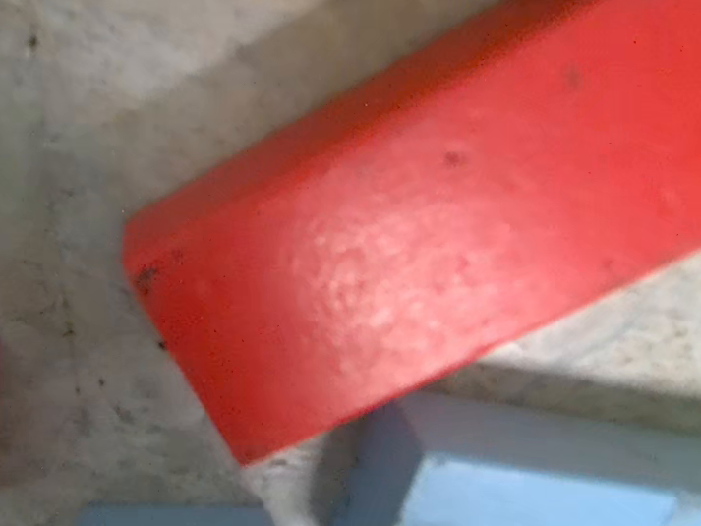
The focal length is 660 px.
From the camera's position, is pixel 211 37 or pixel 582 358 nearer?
pixel 211 37

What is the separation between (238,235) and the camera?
0.068 metres

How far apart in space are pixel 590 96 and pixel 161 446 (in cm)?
6.6

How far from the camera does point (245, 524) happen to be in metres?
0.095

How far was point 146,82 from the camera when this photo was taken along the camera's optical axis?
0.074 m

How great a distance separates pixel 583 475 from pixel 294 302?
0.150 feet

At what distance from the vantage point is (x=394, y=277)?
0.075 m

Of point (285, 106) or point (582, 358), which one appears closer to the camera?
point (285, 106)

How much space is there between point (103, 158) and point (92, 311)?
0.064 ft

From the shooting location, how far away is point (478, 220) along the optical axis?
0.075m

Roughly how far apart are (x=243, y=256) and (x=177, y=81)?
0.072 feet

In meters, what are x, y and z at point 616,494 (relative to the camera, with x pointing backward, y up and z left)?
(-0.096, -0.028, -0.032)

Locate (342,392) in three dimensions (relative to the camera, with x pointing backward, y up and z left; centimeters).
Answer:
(-7.9, -1.4, 0.1)

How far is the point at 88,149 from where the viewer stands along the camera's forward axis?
0.074 m

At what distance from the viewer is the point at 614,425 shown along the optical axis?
105 millimetres

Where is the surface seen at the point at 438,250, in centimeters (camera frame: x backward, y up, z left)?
(-7.5, 0.1, -0.8)

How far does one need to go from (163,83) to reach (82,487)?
0.185 ft

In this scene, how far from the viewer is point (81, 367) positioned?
8.4 centimetres

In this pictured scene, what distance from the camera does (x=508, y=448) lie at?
0.094 m

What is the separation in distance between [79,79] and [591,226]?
5.7 centimetres
